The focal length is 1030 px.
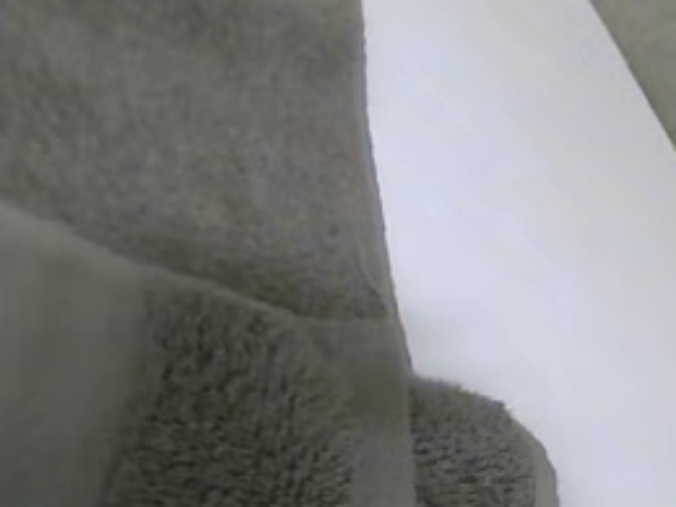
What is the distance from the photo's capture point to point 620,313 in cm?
45.3

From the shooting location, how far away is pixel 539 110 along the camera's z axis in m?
0.514

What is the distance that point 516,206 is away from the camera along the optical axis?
17.38 inches

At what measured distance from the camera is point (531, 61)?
0.544m

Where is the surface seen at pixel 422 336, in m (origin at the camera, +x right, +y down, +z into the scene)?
(0.029, 0.028, 0.351)

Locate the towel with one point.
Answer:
(165, 165)

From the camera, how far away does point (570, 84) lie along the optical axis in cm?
56.0

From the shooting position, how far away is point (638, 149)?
1.899ft

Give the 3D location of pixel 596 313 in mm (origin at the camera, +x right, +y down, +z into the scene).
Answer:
(111, 25, 439)

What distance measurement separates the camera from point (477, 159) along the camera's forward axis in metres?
0.443

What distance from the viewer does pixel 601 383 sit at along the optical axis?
0.411m
